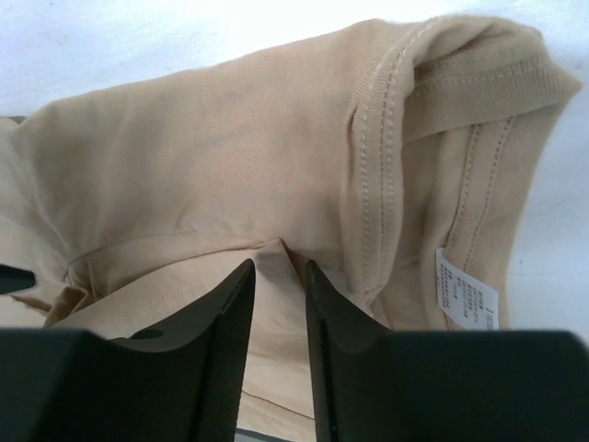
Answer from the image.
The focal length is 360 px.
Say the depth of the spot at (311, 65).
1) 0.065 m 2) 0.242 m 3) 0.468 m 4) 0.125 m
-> 4
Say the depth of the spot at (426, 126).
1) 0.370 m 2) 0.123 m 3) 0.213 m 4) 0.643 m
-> 2
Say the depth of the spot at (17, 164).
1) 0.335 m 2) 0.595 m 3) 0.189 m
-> 3
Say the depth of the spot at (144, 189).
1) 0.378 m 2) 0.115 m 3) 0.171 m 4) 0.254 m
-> 3
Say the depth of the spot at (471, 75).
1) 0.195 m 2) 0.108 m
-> 2
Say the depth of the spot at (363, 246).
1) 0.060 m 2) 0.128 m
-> 2
